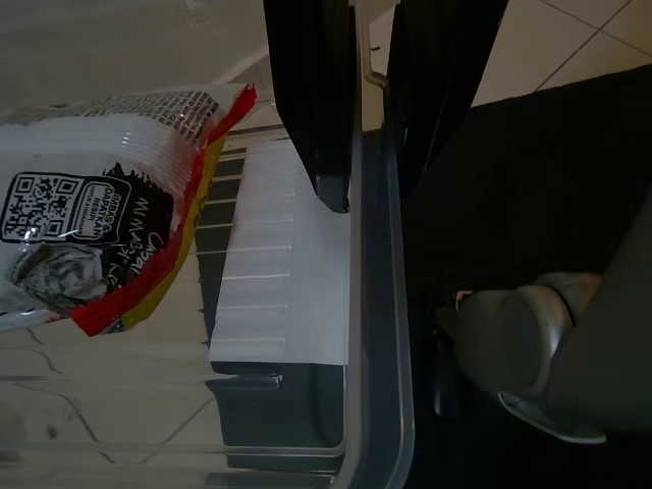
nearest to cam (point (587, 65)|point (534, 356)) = point (534, 356)
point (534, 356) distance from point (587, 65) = 0.792 metres
